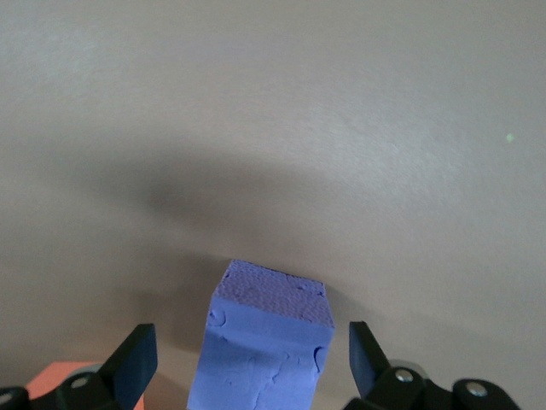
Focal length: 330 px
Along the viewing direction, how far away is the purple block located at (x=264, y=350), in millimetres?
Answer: 149
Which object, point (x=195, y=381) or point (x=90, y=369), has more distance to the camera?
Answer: point (x=90, y=369)
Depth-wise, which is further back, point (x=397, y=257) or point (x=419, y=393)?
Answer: point (x=397, y=257)
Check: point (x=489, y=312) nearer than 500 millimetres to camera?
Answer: yes
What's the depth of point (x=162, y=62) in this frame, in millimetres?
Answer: 195
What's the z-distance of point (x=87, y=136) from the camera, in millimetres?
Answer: 202
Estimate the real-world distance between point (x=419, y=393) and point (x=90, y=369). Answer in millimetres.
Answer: 200
